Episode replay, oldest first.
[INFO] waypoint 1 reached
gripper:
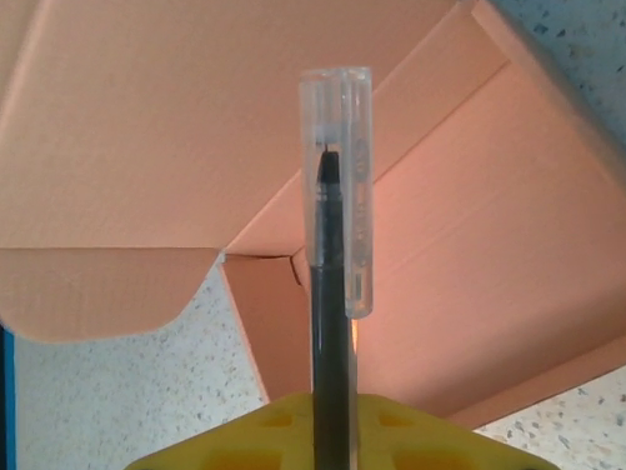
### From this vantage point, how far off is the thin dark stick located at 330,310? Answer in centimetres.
7.6

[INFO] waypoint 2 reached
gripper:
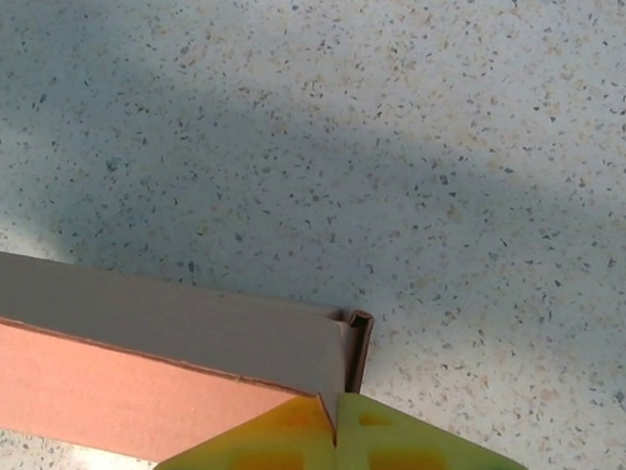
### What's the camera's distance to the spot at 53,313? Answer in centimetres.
10.8

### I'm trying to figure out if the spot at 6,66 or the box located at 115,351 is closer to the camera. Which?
box located at 115,351

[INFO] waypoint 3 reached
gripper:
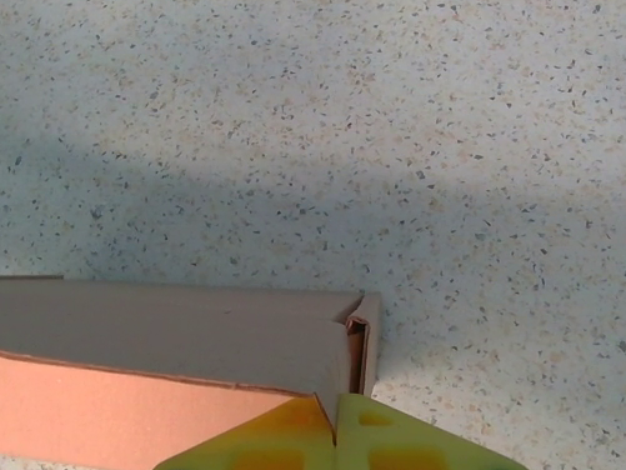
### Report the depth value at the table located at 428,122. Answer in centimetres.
23.9

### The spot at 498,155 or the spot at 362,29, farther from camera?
spot at 362,29

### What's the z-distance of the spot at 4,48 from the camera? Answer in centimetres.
30.8

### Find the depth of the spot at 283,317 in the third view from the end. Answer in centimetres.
22.9

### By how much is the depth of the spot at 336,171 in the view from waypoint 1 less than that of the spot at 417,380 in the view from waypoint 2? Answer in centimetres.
12.8

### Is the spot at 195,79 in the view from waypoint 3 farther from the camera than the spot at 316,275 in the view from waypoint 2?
yep

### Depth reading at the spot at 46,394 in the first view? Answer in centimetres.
49.8

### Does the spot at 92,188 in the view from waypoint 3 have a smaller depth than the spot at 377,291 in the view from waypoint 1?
nope

